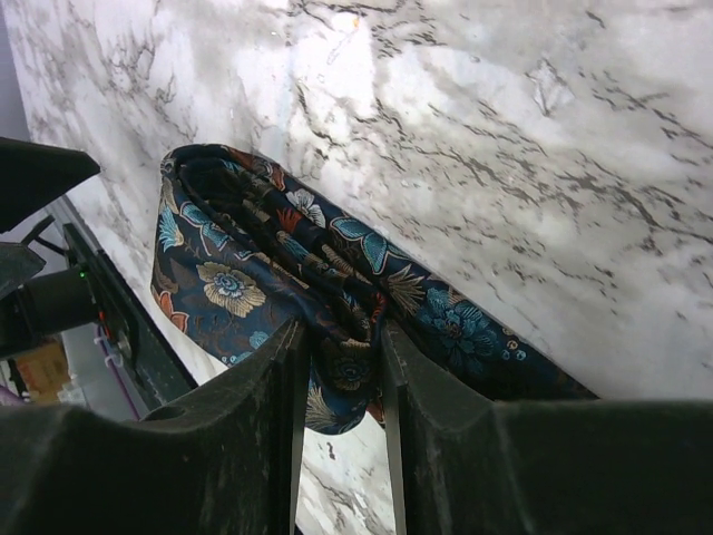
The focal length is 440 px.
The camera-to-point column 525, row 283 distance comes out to 11.6 cm.
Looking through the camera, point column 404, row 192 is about 13.7 cm away.
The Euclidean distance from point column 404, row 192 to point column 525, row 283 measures 4.6 cm.
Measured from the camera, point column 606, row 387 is 10.7 cm away.
